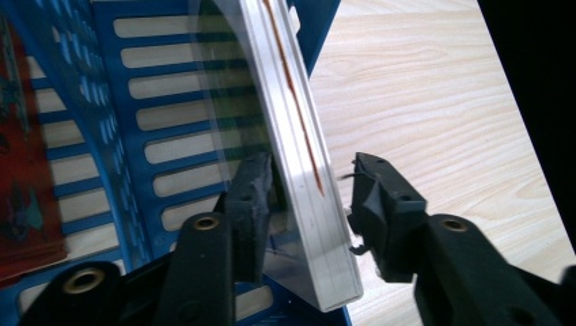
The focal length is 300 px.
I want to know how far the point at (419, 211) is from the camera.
About 2.8 in

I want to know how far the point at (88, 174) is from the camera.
About 7.4 in

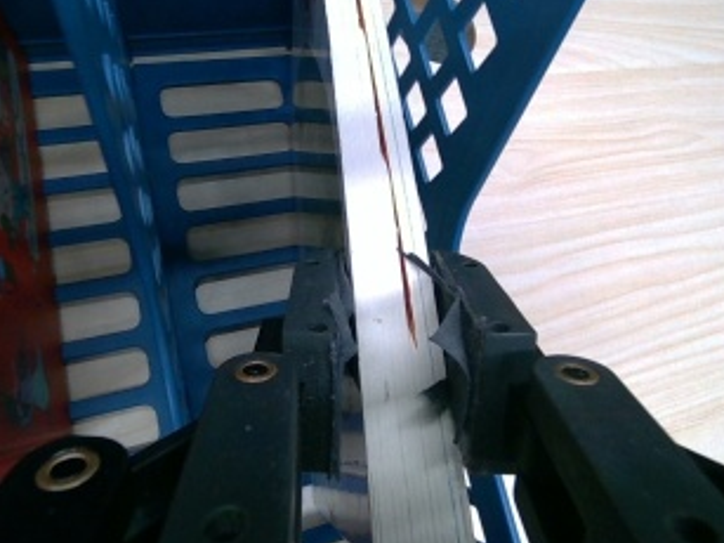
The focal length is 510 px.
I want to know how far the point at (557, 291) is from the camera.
About 10.7 in

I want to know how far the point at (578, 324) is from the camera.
About 10.7 in

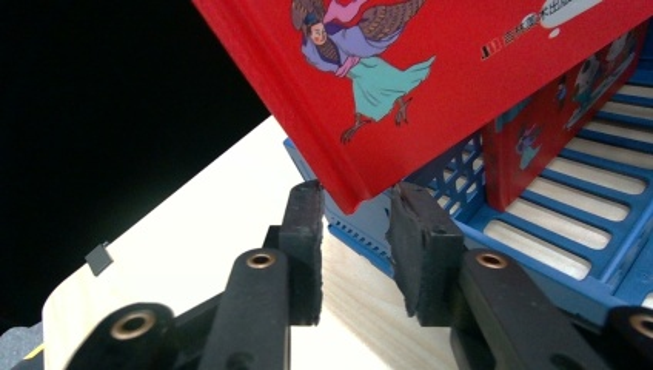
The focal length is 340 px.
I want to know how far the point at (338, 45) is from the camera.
About 3.4 in

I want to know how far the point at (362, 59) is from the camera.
About 3.5 in

